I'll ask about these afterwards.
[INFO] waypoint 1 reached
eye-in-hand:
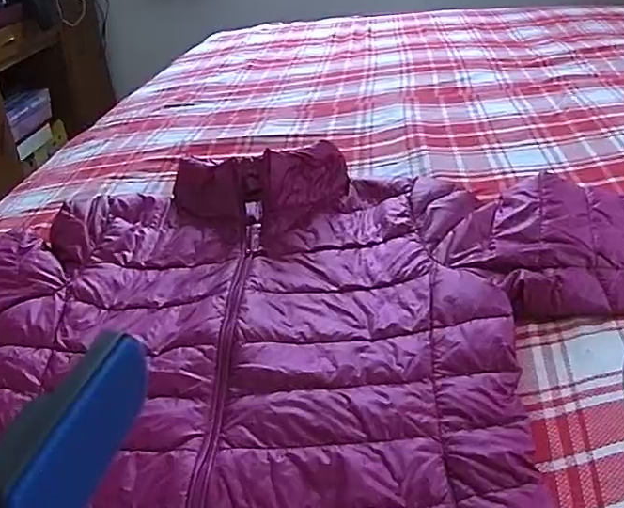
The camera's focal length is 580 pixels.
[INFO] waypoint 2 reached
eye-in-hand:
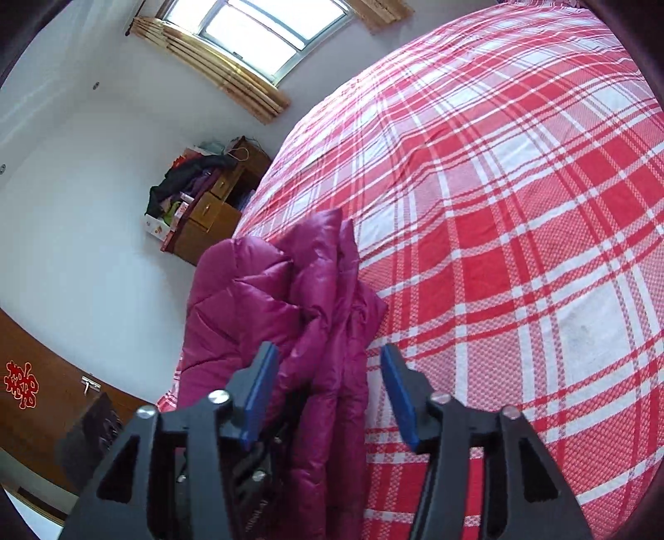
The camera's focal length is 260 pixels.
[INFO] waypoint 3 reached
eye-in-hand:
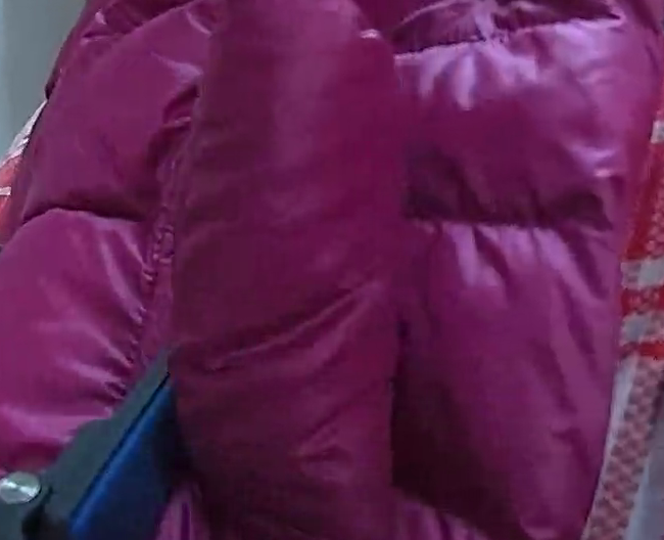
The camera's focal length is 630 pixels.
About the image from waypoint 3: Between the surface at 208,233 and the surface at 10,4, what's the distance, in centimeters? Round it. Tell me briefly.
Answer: Around 227 cm, point to point.
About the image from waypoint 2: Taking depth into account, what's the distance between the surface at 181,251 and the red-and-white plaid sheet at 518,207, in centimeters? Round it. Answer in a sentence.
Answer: The distance is about 227 cm.
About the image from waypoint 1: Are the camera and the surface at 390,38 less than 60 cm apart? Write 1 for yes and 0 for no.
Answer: 0
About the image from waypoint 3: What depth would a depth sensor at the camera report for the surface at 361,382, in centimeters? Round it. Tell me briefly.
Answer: Looks like 10 cm.
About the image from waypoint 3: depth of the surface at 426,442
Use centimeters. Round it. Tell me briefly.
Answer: Approximately 11 cm.
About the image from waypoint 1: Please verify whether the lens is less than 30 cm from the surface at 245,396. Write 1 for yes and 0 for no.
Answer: 0
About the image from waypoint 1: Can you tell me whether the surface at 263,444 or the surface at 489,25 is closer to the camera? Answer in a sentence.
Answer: The closer one is the surface at 263,444.
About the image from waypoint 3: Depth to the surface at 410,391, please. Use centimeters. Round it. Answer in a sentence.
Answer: That's 11 cm.
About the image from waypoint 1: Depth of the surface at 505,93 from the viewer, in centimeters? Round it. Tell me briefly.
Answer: Somewhere near 88 cm.
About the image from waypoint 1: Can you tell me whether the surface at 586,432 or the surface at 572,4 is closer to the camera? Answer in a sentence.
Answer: The surface at 586,432 is closer to the camera.
